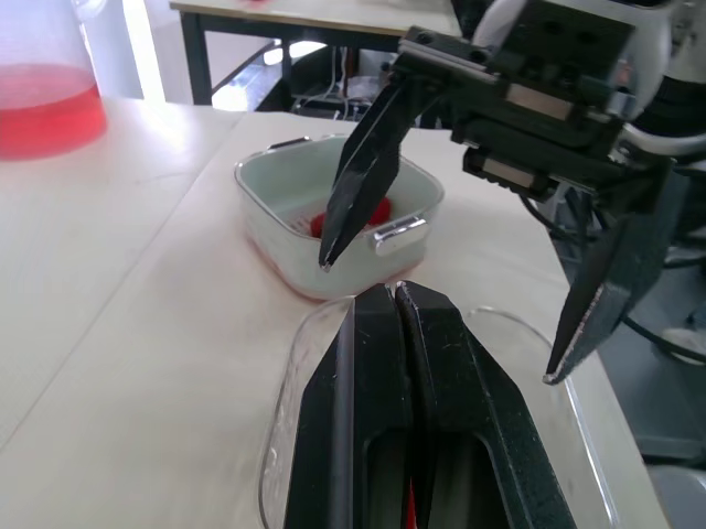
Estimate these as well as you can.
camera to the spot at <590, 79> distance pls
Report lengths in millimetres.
129 millimetres
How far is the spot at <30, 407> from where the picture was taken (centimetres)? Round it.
27 centimetres
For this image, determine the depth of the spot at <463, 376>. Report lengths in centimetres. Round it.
6 centimetres
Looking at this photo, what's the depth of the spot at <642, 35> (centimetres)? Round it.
13 centimetres
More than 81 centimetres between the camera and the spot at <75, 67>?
No
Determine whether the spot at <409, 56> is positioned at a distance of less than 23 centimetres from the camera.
Yes
